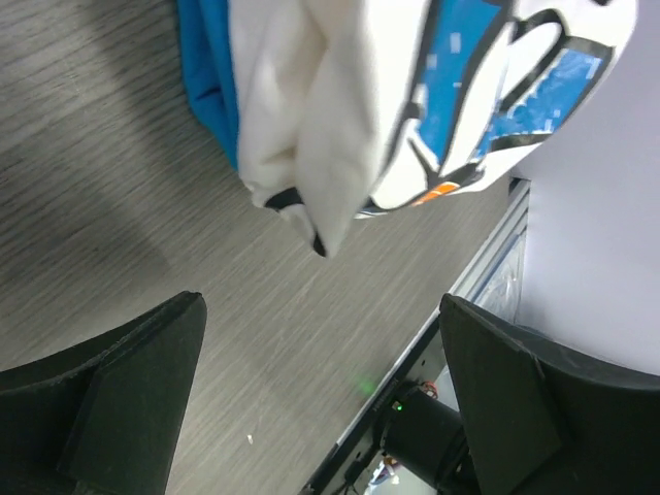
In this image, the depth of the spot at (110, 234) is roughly 5 inches.
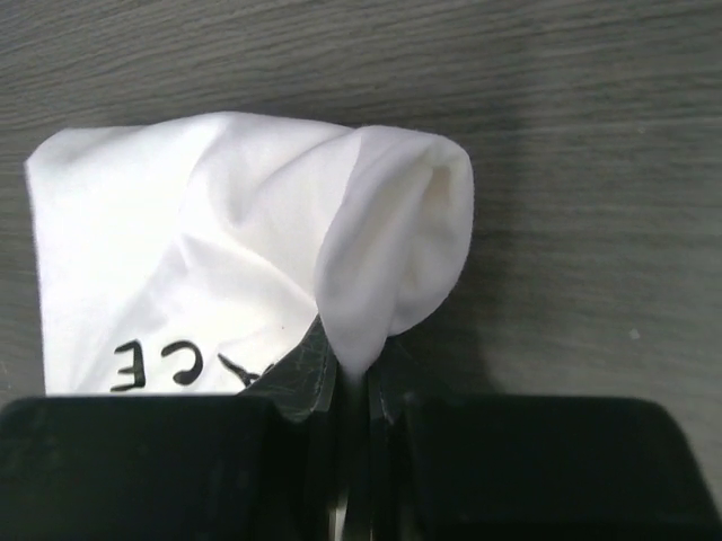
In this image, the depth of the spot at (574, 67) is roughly 5 inches.
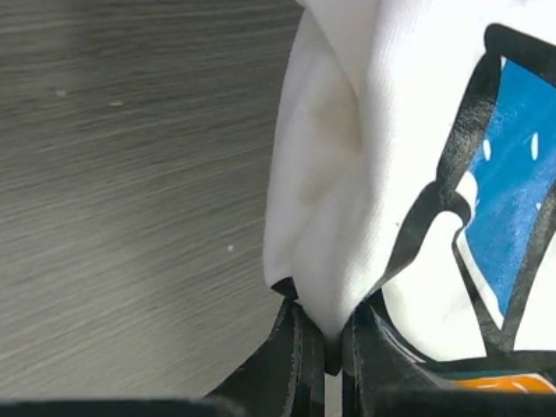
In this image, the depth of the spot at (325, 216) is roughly 5 inches.
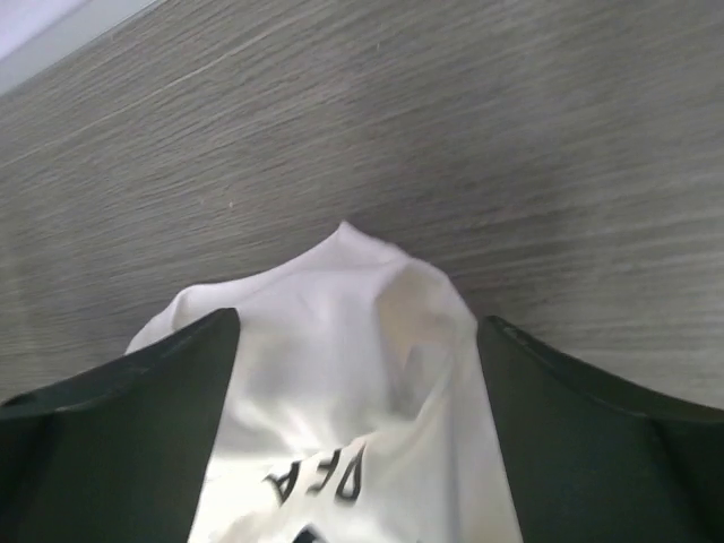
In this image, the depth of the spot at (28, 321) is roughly 13 inches.
